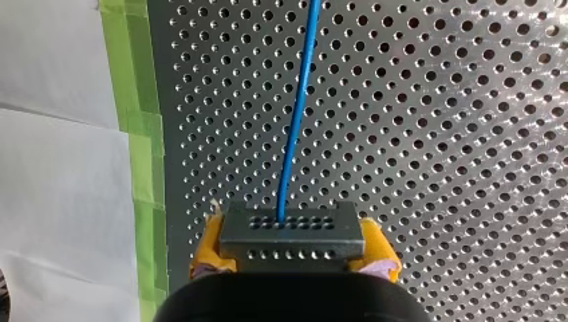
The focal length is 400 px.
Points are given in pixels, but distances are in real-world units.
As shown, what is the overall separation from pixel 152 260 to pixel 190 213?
0.096 meters

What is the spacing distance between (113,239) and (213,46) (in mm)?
286

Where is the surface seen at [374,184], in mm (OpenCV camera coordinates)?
(85, 12, 386)

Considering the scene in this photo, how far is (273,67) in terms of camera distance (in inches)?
14.32

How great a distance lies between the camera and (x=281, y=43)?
35.3 centimetres

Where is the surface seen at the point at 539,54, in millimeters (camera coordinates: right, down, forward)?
(194, -90, 309)

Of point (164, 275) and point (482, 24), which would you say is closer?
point (482, 24)

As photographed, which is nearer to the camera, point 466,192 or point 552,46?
point 552,46

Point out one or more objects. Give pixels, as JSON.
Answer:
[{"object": "blue cable", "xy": [299, 114]}, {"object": "grey connector", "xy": [292, 234]}]

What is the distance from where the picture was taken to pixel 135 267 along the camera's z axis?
51.7cm

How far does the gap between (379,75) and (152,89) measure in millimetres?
221

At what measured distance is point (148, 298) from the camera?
0.533 metres

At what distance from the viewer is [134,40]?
1.268ft

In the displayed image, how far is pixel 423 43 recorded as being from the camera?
32.6 cm

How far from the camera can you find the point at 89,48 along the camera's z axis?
403mm

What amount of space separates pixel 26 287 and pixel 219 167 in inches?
16.90

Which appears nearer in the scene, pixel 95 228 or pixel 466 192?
pixel 466 192

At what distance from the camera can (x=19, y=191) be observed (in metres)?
0.524
